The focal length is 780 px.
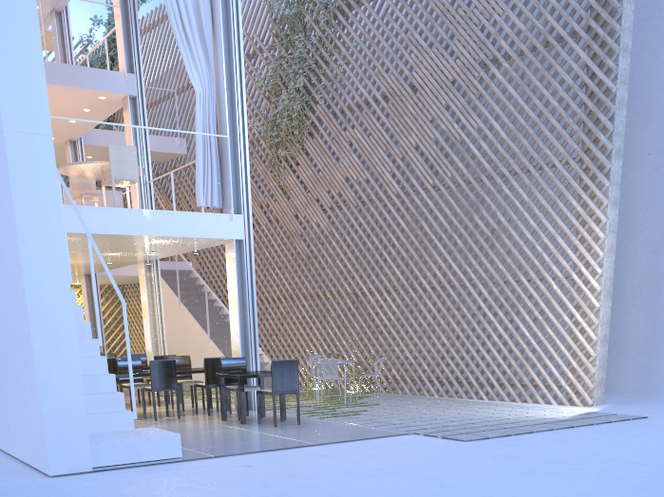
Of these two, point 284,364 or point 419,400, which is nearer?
point 284,364

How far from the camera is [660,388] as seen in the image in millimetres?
6406

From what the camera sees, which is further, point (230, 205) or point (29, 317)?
point (230, 205)

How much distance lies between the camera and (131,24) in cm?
791

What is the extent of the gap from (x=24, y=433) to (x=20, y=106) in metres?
1.39

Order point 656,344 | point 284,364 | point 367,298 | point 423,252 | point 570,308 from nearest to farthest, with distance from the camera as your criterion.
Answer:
point 284,364, point 570,308, point 656,344, point 423,252, point 367,298

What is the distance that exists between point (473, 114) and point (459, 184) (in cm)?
51

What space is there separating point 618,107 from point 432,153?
5.19 feet

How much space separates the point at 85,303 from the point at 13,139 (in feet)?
19.7

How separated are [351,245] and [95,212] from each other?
9.35ft

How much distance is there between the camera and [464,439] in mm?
4201

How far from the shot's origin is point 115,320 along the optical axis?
452 inches

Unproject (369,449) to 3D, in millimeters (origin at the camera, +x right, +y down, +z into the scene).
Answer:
(194, 976, 4016)

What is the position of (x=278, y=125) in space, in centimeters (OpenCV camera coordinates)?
(-52, -109, 867)

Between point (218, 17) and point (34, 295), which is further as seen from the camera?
point (218, 17)

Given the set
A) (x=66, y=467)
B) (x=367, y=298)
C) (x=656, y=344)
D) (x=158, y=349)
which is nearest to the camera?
(x=66, y=467)

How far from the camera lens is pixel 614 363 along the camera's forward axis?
6.81 meters

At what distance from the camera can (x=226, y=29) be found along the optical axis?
6.35 metres

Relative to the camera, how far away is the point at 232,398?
23.4ft

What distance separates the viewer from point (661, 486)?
9.49 feet

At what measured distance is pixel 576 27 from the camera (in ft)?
20.3

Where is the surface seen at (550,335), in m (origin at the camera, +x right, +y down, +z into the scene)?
(1.63, 0.61, 6.07)

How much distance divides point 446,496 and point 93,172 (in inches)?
171
